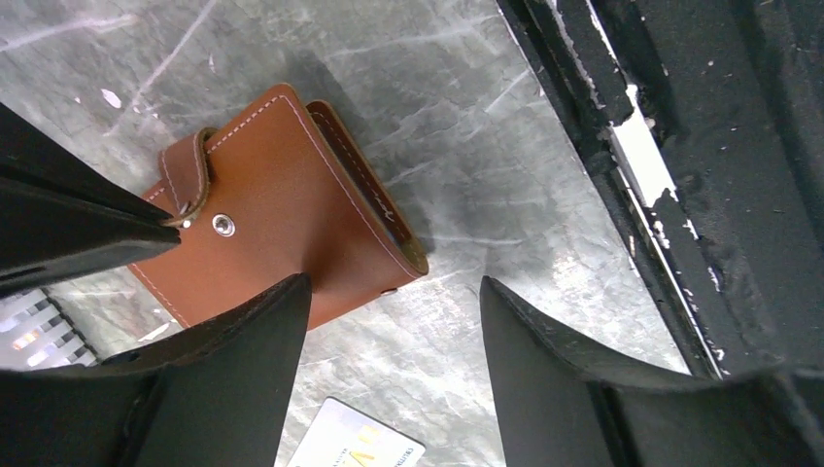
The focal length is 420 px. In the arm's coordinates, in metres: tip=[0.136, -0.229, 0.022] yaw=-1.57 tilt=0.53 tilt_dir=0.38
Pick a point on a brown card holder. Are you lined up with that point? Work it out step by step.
Brown card holder: pixel (270, 187)
Where the gripper would land: (393, 285)
Gap right in the picture ≈ -0.042 m
Gap up in the picture ≈ 0.034 m
Picture right, in the arm's axes = (cos(yaw), sin(yaw)) = (cos(-1.57), sin(-1.57)) = (0.001, -1.000)
Picture up, in the arm's axes = (-sin(yaw), cos(yaw)) = (1.000, 0.001)
Move = gap right * picture right + gap up * picture up = -0.042 * (0.001, -1.000) + 0.034 * (1.000, 0.001) = (0.034, 0.042) m
Target = tip + move = (0.136, -0.229) + (0.034, 0.042) = (0.170, -0.187) m
Distance to move = sqrt(0.034^2 + 0.042^2) = 0.054 m
Lined up (within 0.02 m)? 0.054 >= 0.02, so no
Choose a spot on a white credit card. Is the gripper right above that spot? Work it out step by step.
White credit card: pixel (347, 440)
Where the gripper would land: (393, 285)
Gap right in the picture ≈ -0.029 m
Gap up in the picture ≈ -0.101 m
Picture right, in the arm's axes = (cos(yaw), sin(yaw)) = (cos(-1.57), sin(-1.57)) = (0.001, -1.000)
Picture up, in the arm's axes = (-sin(yaw), cos(yaw)) = (1.000, 0.001)
Move = gap right * picture right + gap up * picture up = -0.029 * (0.001, -1.000) + (-0.101) * (1.000, 0.001) = (-0.101, 0.029) m
Target = tip + move = (0.136, -0.229) + (-0.101, 0.029) = (0.035, -0.200) m
Distance to move = sqrt((-0.101)^2 + 0.029^2) = 0.105 m
Lined up (within 0.02 m)? 0.105 >= 0.02, so no
